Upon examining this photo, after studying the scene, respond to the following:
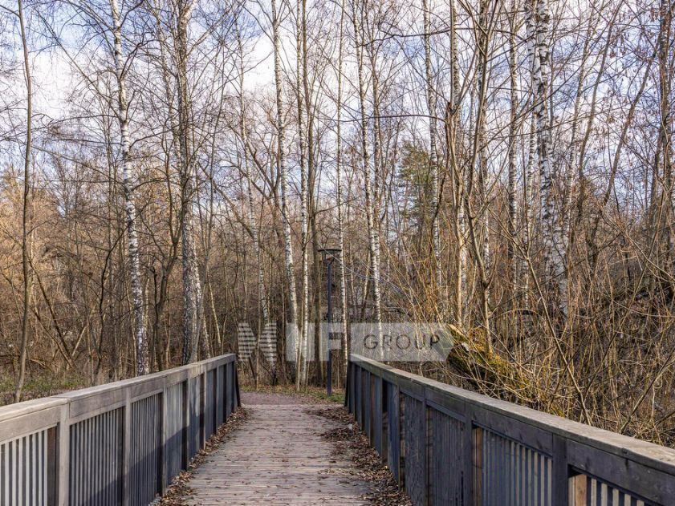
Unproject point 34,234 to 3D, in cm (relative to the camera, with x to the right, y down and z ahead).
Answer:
(-1281, -78, 2910)

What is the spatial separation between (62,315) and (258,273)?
28.9 feet

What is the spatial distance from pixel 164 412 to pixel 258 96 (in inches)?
867

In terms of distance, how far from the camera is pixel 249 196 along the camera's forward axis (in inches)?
1034

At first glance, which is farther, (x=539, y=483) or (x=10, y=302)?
(x=10, y=302)

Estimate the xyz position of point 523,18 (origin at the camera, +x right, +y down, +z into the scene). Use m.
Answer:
(2.18, -2.75, 7.94)

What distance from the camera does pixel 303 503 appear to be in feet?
19.5

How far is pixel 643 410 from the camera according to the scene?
6.21 meters

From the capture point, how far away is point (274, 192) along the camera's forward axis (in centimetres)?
2433

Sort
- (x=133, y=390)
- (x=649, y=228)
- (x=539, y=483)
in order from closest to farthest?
1. (x=539, y=483)
2. (x=133, y=390)
3. (x=649, y=228)

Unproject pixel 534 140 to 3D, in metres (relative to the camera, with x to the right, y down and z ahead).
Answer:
(3.51, -2.00, 12.10)

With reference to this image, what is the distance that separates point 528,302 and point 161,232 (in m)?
22.2

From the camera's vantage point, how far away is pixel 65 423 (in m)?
3.71

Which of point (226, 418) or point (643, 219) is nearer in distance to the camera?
point (643, 219)

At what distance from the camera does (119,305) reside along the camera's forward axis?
866 inches

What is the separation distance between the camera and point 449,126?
6.30 meters

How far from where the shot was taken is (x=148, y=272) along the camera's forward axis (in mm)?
24532

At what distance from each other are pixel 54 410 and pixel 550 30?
25.9ft

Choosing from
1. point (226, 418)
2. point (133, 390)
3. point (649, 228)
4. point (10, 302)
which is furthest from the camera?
point (10, 302)

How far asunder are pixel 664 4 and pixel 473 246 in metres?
2.83

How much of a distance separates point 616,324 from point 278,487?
11.4 ft

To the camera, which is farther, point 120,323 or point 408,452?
point 120,323

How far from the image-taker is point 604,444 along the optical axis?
2141 mm
